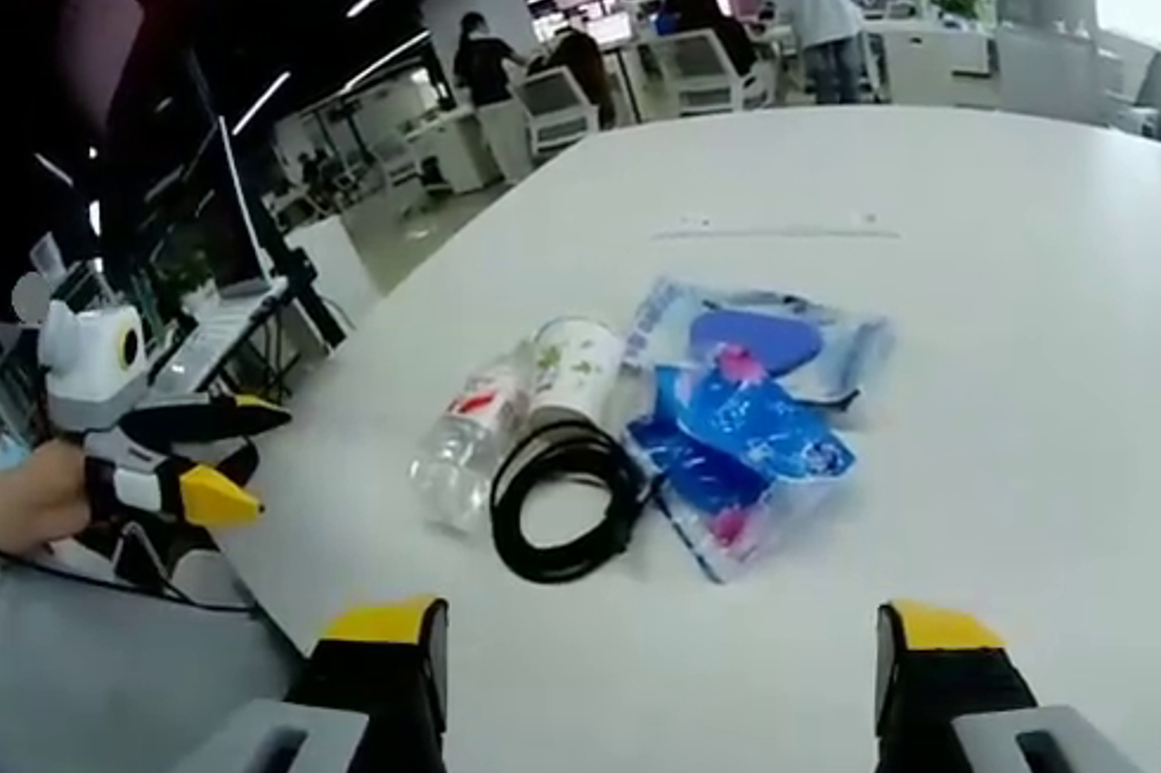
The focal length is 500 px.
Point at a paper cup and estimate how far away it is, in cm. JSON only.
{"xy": [578, 355], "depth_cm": 35.1}
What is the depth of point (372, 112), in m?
4.587
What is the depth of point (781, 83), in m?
2.547
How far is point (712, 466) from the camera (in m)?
0.294
